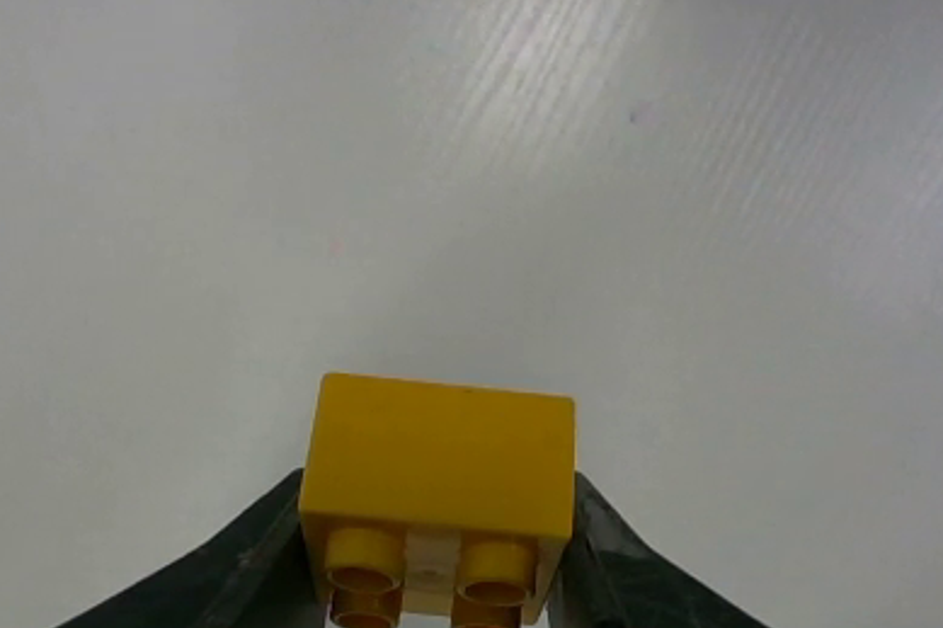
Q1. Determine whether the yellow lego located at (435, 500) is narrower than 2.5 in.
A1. Yes

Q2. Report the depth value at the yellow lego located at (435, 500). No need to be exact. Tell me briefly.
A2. Approximately 4 in.

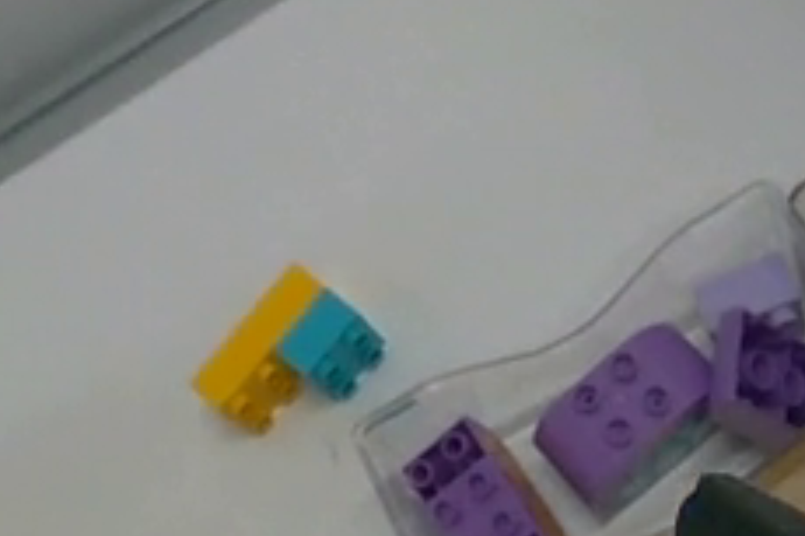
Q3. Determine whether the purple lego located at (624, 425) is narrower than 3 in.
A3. Yes

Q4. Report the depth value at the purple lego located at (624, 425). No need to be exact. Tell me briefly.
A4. Approximately 18 in.

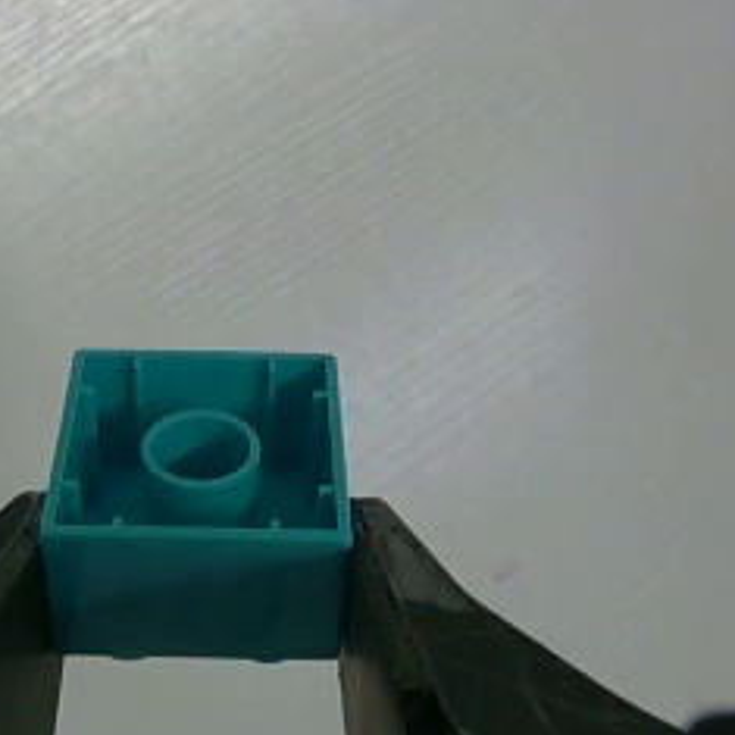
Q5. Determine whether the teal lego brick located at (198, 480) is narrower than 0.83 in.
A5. No

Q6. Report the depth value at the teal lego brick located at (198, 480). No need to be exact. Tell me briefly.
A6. Approximately 5 in.

